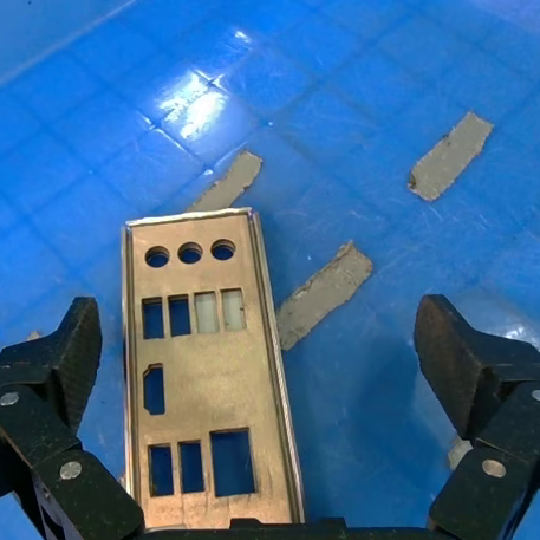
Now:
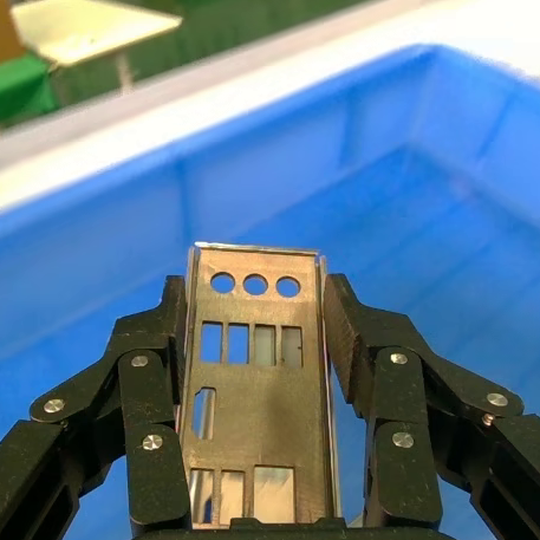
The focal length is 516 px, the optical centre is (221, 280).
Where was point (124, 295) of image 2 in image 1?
[35, 66]
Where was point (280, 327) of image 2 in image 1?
moved
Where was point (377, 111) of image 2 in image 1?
out of view
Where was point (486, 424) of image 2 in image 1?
on the gripper
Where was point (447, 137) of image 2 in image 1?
out of view
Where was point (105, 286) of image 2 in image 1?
[6, 51]
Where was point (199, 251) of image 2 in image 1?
moved
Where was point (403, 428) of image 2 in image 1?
on the gripper
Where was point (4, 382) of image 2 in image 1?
out of view
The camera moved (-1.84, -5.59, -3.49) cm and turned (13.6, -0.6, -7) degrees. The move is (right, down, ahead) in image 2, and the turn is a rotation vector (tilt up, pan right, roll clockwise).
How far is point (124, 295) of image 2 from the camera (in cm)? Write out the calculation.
Same point in image 1: (35, 66)
Lens distortion: small
Corrected for the turn = (35, 66) rotated by (-13.6, 0.6, 7) degrees = (72, 180)
Parallax in y = 180 - 295 = -115 px
Pixels from centre = 180 - 280 = -100 px
Depth = (focal length × move down - pixels from centre × move ahead) / parallax = (516 × (-5.59) - (-100) × (-3.49)) / (-115) = (-2884.44 - 349) / (-115) = -3233.44 / (-115) = 28.1 cm
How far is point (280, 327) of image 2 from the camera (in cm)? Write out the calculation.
Same point in image 1: it moved, so can't triangulate
Depth ≈ 16.5 cm
